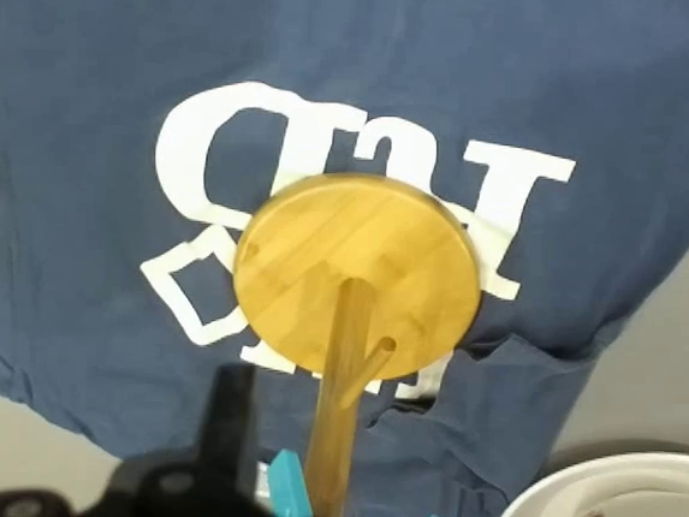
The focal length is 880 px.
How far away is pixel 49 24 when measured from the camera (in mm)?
516

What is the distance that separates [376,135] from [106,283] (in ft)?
0.752

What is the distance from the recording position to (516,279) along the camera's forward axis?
1.888 feet

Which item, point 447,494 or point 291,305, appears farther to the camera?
point 447,494

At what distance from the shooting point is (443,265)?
56.5 cm

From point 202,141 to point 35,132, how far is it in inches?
4.33

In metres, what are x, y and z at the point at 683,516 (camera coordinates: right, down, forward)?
(0.235, 0.179, 0.614)

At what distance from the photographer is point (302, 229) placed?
0.564m

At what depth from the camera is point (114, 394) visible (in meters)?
0.687

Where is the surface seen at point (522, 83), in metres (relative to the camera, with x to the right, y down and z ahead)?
(0.101, -0.100, 0.508)

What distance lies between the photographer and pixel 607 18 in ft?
1.593

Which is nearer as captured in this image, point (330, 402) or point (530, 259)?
point (330, 402)

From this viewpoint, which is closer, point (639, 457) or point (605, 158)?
point (605, 158)

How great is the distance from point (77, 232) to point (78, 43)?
0.453 feet

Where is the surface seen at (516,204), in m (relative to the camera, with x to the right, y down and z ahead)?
(0.106, -0.033, 0.547)

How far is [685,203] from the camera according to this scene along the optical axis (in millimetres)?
532

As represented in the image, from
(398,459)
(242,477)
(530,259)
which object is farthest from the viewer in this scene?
(398,459)

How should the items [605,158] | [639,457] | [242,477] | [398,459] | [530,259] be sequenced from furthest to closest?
[398,459], [639,457], [530,259], [605,158], [242,477]

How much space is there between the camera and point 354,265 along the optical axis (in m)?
0.574

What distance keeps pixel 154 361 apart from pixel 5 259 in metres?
0.131

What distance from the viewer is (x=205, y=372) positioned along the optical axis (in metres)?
0.662

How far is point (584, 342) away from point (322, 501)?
0.806 ft

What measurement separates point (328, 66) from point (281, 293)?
0.160 meters
